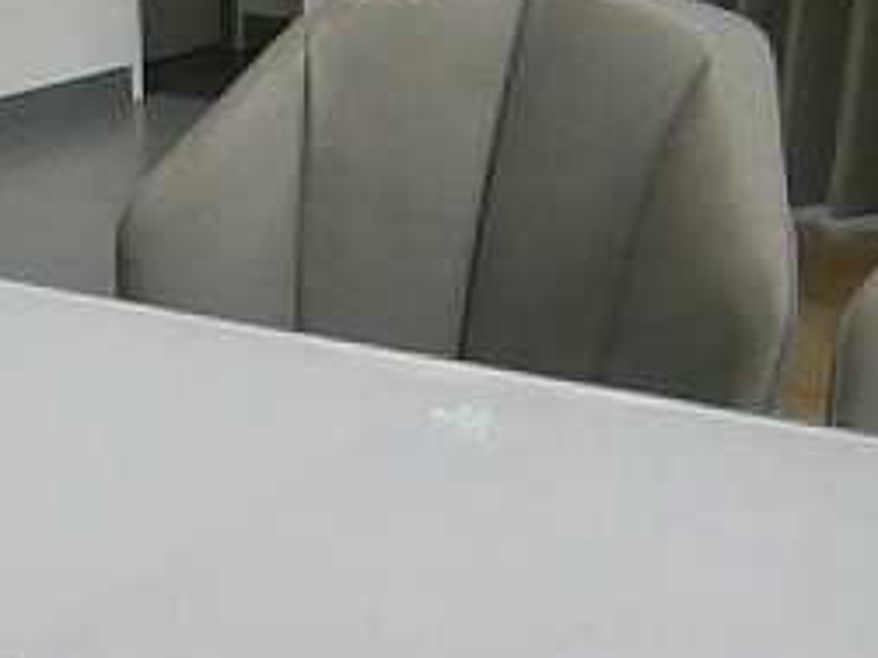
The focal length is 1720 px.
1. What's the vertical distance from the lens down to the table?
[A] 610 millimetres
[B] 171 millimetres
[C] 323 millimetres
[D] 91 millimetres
C
